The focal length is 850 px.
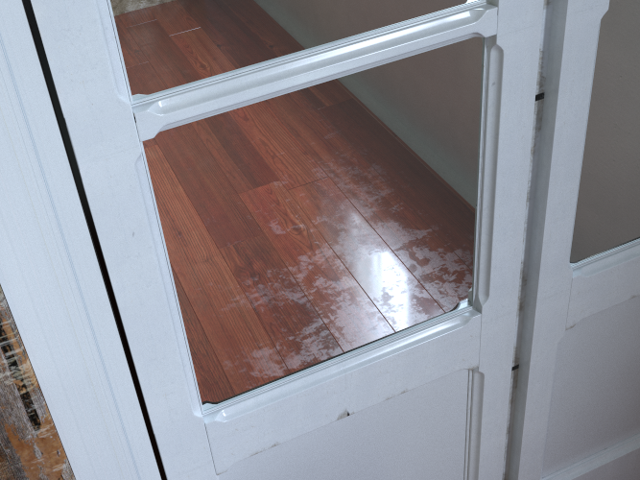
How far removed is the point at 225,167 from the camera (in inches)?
34.5

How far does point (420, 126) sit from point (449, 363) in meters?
0.40

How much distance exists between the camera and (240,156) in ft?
2.88

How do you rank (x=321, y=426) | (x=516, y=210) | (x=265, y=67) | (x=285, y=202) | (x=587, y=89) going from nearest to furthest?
(x=265, y=67), (x=285, y=202), (x=587, y=89), (x=516, y=210), (x=321, y=426)

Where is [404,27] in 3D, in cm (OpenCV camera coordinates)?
(9, -22, 87)

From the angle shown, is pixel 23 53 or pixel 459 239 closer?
pixel 23 53

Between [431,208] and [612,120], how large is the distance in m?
0.27

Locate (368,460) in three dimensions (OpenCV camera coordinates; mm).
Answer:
(71, 325, 1297)

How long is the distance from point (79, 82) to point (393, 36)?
12.8 inches

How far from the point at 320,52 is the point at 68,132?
26cm

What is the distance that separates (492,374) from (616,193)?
12.4 inches

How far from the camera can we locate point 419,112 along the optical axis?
948mm

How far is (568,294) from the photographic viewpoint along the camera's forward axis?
1.24 meters

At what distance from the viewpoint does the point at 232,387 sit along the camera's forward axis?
1074mm

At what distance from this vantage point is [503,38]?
0.92 m

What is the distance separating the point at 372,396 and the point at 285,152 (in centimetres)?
43

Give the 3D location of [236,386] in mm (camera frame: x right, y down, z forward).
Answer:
(-105, 182, 1076)

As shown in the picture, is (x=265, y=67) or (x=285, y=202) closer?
(x=265, y=67)

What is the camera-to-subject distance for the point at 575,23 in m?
0.95

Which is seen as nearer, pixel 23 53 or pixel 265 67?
pixel 23 53

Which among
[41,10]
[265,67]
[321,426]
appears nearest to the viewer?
[41,10]

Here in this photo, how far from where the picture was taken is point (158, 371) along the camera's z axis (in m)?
0.98

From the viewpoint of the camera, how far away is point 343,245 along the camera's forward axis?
1.02m
